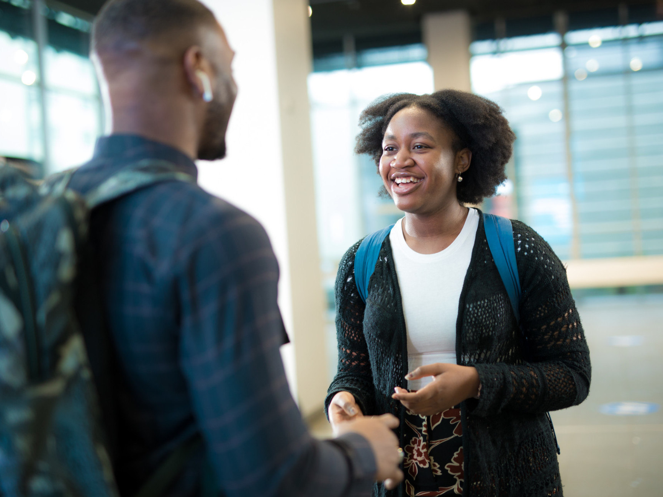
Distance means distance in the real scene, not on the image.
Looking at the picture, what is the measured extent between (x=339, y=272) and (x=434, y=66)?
32.8 ft

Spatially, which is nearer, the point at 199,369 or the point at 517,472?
the point at 199,369

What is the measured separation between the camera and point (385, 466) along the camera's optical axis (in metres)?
1.00

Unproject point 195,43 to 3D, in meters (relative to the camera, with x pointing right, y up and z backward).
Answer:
(-0.23, 0.35, -1.02)

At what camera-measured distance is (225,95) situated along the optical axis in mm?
1064

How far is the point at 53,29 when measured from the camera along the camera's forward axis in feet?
28.7

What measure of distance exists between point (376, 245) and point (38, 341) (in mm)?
1294

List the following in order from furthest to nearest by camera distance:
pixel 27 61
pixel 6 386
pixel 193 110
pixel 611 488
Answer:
pixel 27 61, pixel 611 488, pixel 193 110, pixel 6 386

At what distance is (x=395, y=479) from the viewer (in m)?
1.02

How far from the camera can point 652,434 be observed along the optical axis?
465 centimetres

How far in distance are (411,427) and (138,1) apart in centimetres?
134

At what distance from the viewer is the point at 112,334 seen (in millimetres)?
887

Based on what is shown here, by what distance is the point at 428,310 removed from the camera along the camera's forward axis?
1786mm

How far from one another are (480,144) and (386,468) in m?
1.34

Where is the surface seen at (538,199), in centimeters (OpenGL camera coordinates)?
(432, 103, -1219)

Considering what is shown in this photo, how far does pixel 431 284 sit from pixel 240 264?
3.50 ft

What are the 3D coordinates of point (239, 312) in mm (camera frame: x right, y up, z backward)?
(-130, -91, -836)

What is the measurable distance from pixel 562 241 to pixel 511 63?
3851 millimetres

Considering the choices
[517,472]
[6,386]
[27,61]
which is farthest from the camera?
[27,61]

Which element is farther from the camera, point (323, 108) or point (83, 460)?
point (323, 108)

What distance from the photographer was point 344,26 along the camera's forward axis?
11420mm

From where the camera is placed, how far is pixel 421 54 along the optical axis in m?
12.1

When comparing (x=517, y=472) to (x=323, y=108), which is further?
(x=323, y=108)
